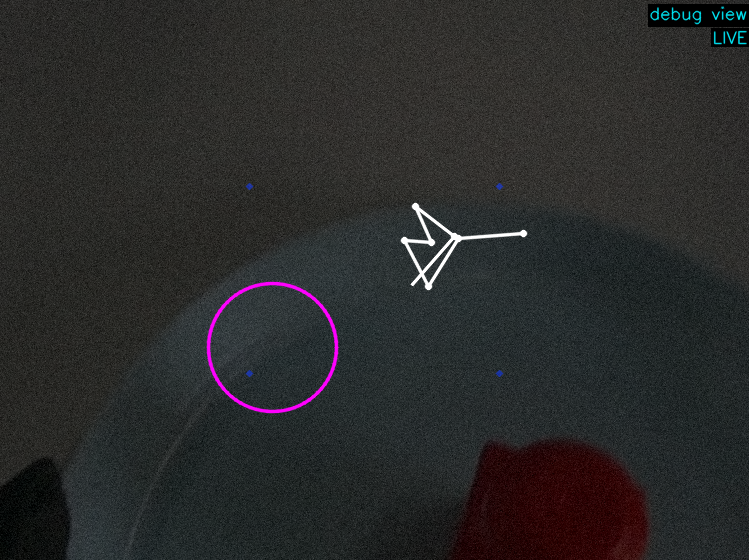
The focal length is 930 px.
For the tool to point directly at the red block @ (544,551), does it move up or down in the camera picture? down
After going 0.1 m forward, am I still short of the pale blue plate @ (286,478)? nope
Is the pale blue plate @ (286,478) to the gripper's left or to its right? left
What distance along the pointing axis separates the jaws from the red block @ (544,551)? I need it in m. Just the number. 0.033
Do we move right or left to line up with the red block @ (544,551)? right
